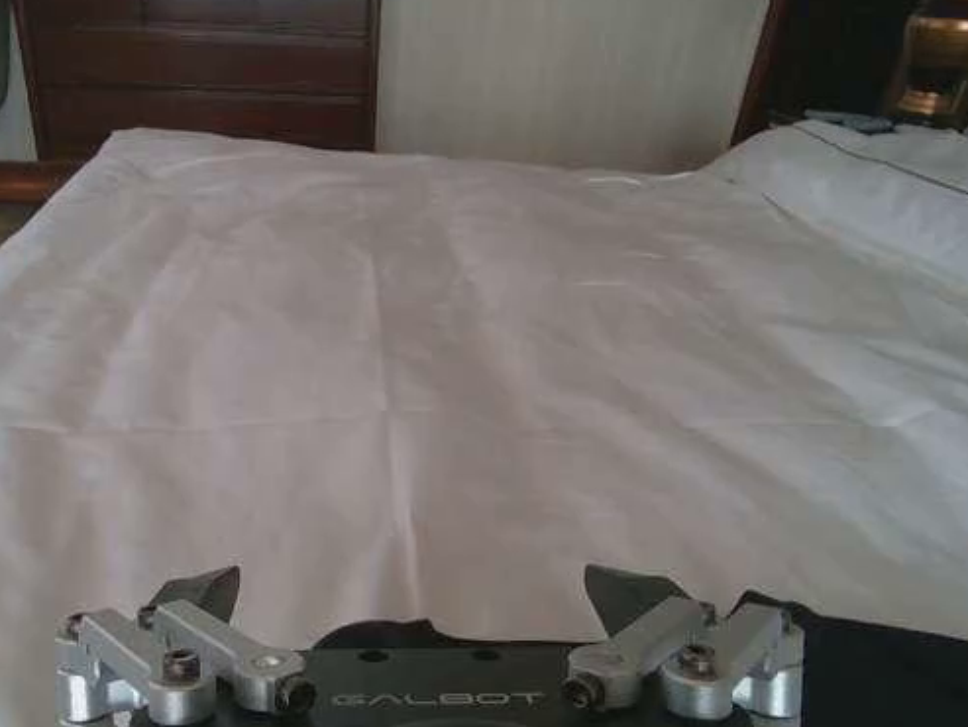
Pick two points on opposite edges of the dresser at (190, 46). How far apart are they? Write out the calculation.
True span ≈ 113.1 cm
Endpoints: (23, 51), (378, 42)
Apparent span = √((378 − 23)² + (51 − 42)²) = 355 px
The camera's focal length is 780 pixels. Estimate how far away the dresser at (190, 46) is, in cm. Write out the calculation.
Depth = focal length × true span / apparent span = 780 × 113.1 / 355 = 248.5 cm
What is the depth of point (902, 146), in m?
1.24
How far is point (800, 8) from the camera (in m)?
2.85
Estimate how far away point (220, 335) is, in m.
0.64
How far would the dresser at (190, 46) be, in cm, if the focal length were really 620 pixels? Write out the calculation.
Depth = focal length × true span / apparent span = 620 × 113.1 / 355 = 197.5 cm
